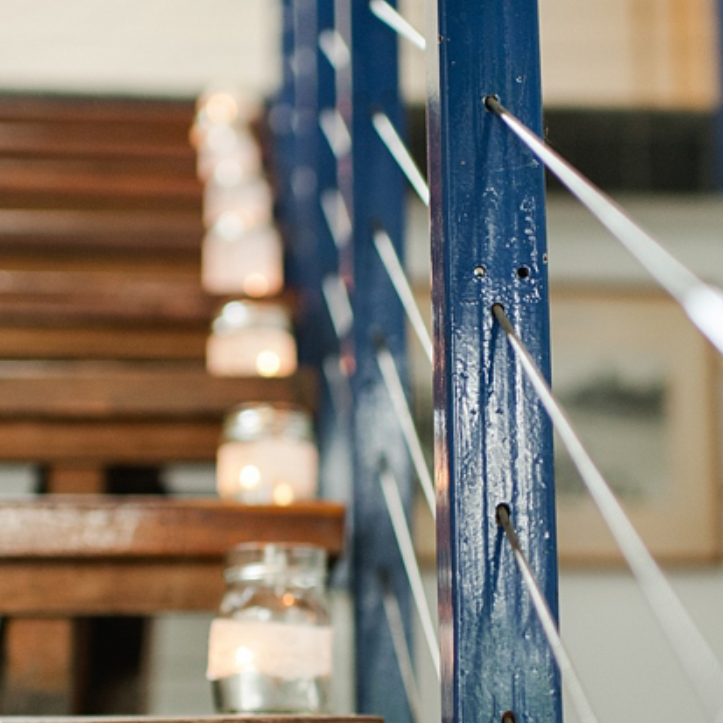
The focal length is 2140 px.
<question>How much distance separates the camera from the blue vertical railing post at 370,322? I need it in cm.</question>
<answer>159.2 cm</answer>
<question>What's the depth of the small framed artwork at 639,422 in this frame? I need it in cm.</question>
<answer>340.5 cm</answer>
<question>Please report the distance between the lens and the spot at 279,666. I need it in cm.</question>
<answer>136.5 cm</answer>
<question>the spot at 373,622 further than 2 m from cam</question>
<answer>no</answer>
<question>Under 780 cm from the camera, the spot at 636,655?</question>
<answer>yes</answer>
